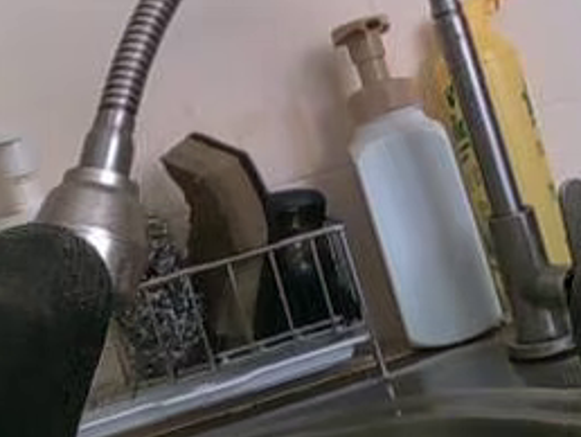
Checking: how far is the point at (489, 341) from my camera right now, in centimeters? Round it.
about 51 centimeters
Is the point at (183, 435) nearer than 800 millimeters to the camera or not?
yes
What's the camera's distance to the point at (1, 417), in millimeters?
about 69 millimeters
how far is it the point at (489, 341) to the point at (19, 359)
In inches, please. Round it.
about 18 inches
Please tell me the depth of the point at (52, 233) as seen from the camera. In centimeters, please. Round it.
about 10 centimeters
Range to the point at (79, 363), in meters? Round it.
about 0.09 meters
